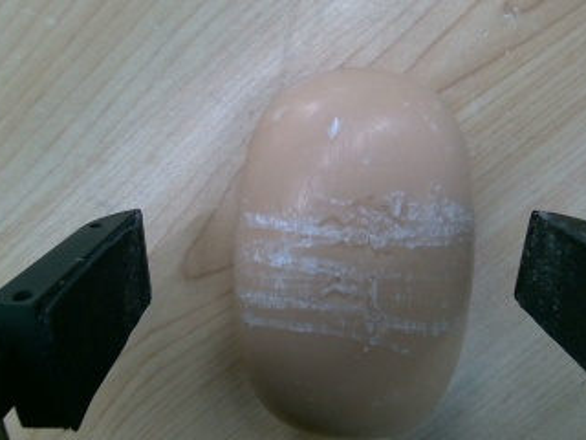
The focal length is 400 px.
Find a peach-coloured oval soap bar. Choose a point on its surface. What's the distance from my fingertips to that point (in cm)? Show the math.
Where the fingertips would meet: at (325, 246), depth ≈ 11.4 cm
Peach-coloured oval soap bar: at (352, 266), depth ≈ 8.8 cm
Ahead = object depth - fingertip depth = 8.8 - 11.4 = -2.6 cm
Right of the fingertips ≈ 0.4 cm
Down from the fingertips ≈ 0.3 cm
Straight-line distance = √(ahead² + right² + down²) = √((-2.6)² + 0.4² + 0.3²) = 2.6 cm
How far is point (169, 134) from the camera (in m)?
0.11
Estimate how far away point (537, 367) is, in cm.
11.6
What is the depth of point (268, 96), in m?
0.11
